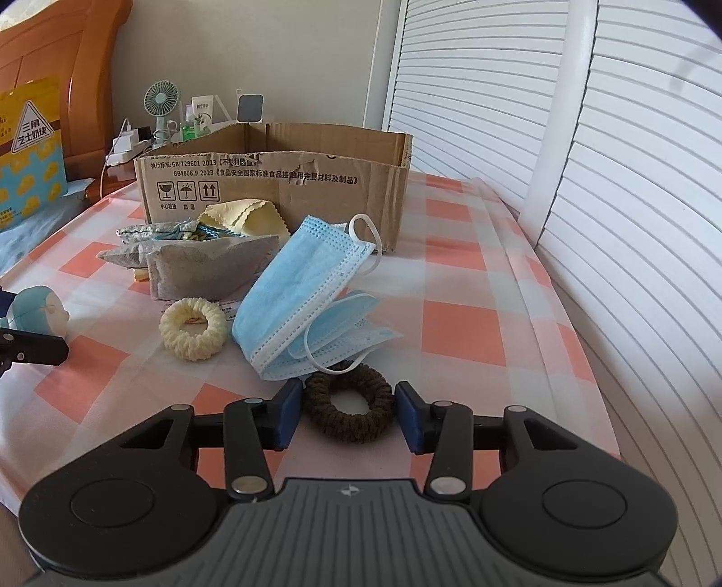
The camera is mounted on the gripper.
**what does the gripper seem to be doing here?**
it seems to be picking up a dark brown hair tie from the table.

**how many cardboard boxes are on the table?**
just one

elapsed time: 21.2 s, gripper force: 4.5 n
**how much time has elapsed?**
21.2 s

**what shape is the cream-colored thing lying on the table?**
a ring, like a donut

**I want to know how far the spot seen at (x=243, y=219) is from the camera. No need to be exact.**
25 cm.

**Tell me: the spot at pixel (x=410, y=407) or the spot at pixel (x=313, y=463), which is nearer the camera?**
The spot at pixel (x=410, y=407).

